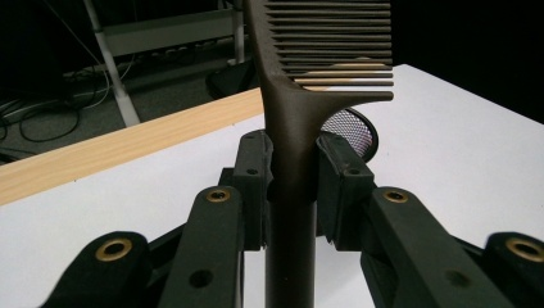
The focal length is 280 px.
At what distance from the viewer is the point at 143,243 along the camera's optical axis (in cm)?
6.2

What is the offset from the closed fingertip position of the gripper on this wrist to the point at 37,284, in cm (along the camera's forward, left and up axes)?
(10.8, 19.7, -9.8)

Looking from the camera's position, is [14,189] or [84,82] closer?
[14,189]

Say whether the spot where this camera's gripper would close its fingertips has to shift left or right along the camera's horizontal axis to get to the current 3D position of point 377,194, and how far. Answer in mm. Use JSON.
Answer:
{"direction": "right", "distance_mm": 18}

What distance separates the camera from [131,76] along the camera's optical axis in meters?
1.752

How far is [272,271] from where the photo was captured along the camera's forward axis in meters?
0.108

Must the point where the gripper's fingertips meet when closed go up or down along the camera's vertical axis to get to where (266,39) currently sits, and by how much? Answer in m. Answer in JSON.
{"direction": "up", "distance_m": 0.052}

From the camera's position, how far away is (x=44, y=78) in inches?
50.01

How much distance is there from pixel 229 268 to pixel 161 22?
5.478 ft

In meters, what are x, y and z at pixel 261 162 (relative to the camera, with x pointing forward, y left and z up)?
(0.086, 0.003, -0.003)

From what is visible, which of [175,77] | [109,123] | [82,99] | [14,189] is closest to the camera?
[14,189]

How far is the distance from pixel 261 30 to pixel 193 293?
96mm

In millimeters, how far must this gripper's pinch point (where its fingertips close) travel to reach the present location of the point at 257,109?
353

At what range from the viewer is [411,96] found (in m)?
0.477

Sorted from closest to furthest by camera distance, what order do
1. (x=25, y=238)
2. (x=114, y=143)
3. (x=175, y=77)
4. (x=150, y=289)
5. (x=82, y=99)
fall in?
(x=150, y=289) < (x=25, y=238) < (x=114, y=143) < (x=82, y=99) < (x=175, y=77)

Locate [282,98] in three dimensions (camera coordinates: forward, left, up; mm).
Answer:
(102, -4, 20)

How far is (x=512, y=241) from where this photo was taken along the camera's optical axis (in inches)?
2.42

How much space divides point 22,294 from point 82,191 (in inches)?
4.05

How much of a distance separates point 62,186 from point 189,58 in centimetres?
187.0

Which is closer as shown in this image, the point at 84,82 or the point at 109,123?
the point at 109,123

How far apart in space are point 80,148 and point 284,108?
1.236ft

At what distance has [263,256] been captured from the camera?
250mm

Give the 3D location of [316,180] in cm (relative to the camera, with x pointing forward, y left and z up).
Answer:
(10.4, -1.7, -1.0)

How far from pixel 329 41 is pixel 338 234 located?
0.242 ft

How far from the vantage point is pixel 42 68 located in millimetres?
1235

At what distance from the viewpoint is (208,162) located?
333 mm
